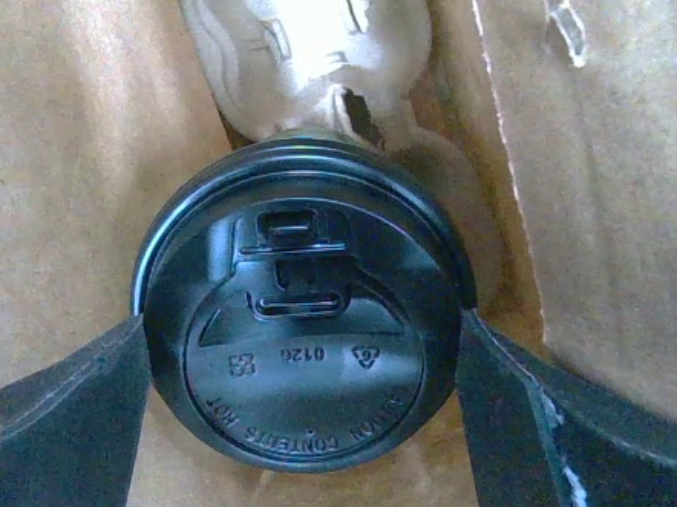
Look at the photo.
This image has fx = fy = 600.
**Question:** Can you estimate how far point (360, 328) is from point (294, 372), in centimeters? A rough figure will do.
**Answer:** 2 cm

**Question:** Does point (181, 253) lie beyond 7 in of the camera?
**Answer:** Nope

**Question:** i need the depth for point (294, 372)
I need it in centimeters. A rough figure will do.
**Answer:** 14 cm

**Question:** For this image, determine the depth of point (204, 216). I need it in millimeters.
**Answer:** 134 mm

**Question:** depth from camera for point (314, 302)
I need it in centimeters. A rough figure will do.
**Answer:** 14 cm

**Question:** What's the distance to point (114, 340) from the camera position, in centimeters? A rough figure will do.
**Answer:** 12 cm

